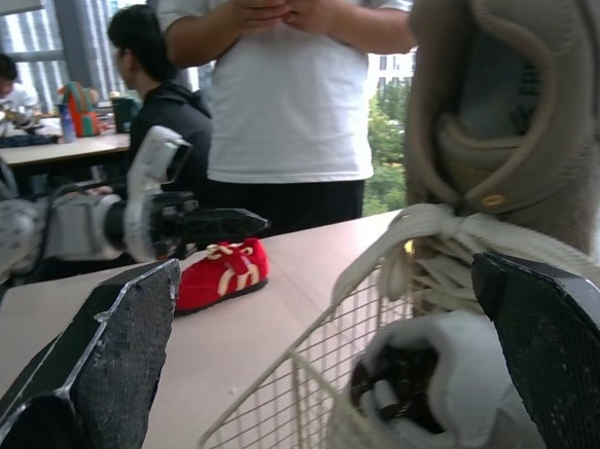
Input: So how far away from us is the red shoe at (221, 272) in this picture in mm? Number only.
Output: 527
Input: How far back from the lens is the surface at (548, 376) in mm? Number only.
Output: 74
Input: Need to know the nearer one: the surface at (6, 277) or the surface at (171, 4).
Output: surface at (6, 277)
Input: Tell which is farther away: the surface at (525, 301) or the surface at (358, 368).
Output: surface at (358, 368)
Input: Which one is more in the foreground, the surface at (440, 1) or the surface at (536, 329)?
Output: surface at (536, 329)
